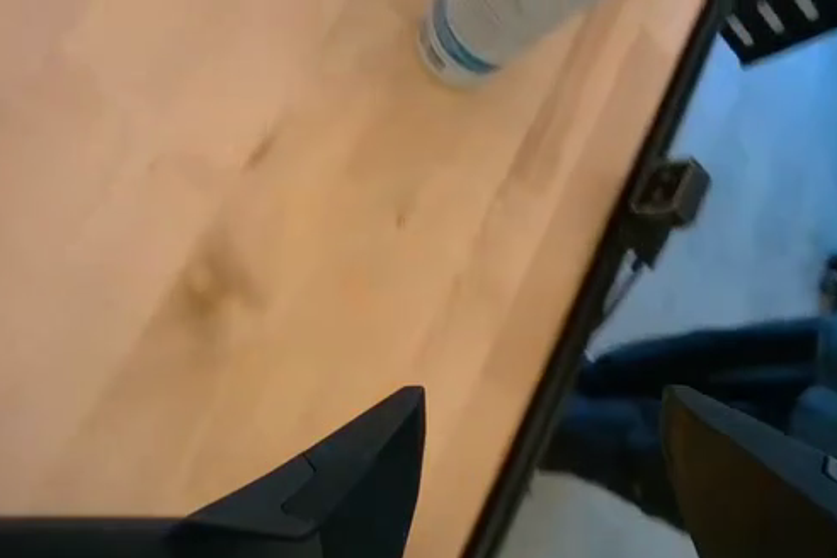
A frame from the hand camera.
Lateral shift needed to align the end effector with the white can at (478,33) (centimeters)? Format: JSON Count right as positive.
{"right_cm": -1.7}
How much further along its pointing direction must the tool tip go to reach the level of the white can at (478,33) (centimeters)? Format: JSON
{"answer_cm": 23.3}
